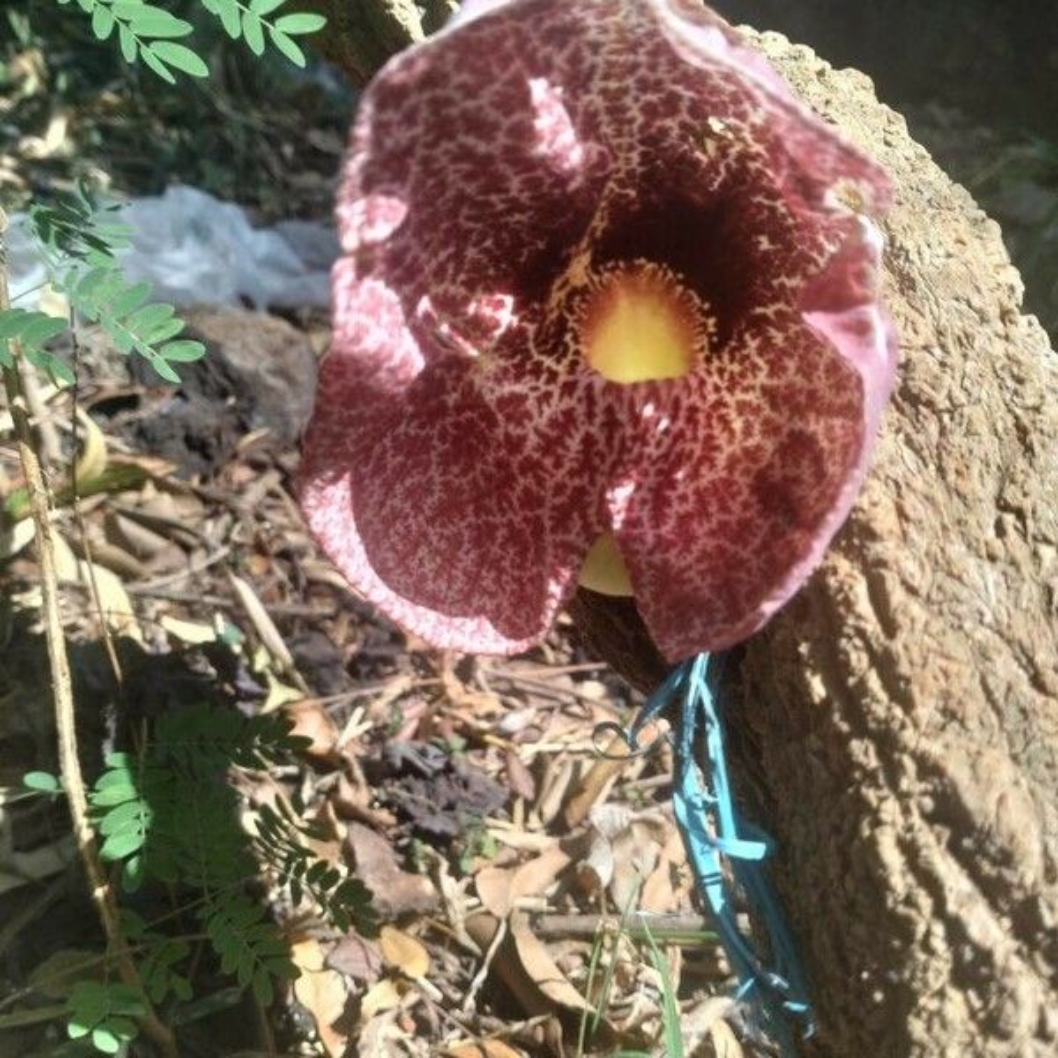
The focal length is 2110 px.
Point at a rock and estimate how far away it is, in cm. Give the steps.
Position in the image: (231, 390)
Endpoints: (150, 452), (304, 335)
Size in the image = sqrt((304 - 150)^2 + (452 - 335)^2) = 193 px
Real size: about 9.9 cm
Distance from the camera = focal length * real size / size in the image = 2110 * 9.9 / 193 = 108.2 cm
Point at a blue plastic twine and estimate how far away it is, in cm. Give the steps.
Position in the image: (729, 852)
Endpoints: (672, 672), (792, 1053)
Size in the image = sqrt((792 - 672)^2 + (1053 - 672)^2) = 399 px
Real size: about 13.1 cm
Distance from the camera = focal length * real size / size in the image = 2110 * 13.1 / 399 = 69.3 cm
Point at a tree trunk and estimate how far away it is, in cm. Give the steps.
Position in the image: (926, 655)
Endpoints: (863, 76), (919, 1050)
Size in the image = sqrt((919 - 863)^2 + (1050 - 76)^2) = 976 px
Real size: about 29.9 cm
Distance from the camera = focal length * real size / size in the image = 2110 * 29.9 / 976 = 64.6 cm
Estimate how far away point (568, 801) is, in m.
0.952
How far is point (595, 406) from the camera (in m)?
0.700
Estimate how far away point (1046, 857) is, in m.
0.626
